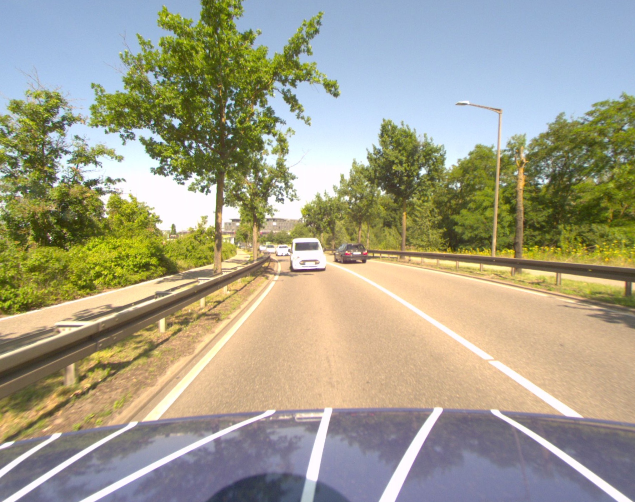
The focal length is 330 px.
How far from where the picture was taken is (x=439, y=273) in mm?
14666

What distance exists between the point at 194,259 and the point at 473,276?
1417 centimetres

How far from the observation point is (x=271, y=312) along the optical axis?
7.88 m

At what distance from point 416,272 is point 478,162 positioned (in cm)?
2159

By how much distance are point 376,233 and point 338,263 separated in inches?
1511

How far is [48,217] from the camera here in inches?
432

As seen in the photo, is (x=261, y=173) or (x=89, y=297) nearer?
(x=89, y=297)

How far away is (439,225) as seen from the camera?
40296 mm

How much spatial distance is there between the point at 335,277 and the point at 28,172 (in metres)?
11.5

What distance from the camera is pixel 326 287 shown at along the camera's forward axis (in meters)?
11.6

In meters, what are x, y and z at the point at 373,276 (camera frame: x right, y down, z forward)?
(2.58, 1.16, 14.74)

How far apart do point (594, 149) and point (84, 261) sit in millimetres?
34220

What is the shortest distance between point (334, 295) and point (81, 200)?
846 centimetres

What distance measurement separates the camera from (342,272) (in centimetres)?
1689

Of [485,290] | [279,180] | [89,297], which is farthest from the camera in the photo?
[279,180]

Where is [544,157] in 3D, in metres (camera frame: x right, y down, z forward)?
(20.08, -8.20, 27.70)

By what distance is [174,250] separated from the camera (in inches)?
669

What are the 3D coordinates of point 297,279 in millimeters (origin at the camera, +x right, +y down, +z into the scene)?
(-832, 1260, 14724)

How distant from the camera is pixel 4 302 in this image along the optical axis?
21.8ft

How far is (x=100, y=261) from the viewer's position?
10.2m

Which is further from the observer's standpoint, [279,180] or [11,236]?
[279,180]

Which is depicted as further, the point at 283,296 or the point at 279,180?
the point at 279,180

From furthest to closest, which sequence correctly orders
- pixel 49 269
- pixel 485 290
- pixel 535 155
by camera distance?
pixel 535 155 → pixel 485 290 → pixel 49 269
